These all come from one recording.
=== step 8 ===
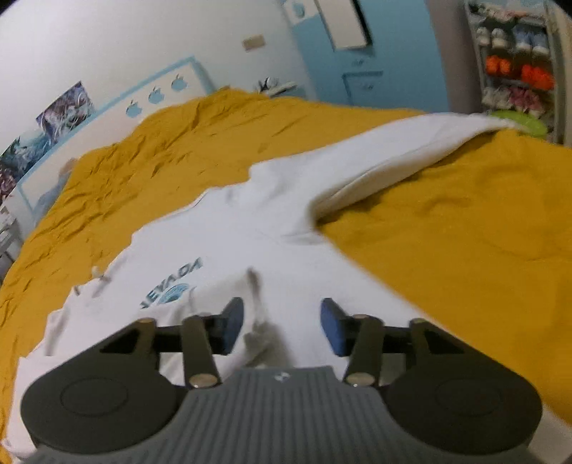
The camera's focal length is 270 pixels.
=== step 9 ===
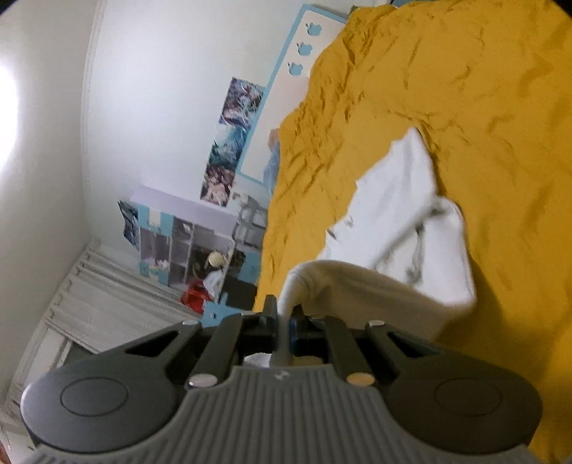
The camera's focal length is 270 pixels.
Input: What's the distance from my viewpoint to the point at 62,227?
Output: 2.271 meters.
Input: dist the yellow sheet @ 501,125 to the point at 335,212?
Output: 0.567 meters.
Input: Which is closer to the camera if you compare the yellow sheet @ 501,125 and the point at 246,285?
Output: The yellow sheet @ 501,125.
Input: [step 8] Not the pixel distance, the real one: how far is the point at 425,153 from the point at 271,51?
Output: 1.735 meters.
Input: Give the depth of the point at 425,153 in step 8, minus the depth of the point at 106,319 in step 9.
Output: -2.272 meters.
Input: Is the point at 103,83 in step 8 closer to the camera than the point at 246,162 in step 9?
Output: Yes.
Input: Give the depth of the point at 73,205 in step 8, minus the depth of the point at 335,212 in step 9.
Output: 0.131 meters.
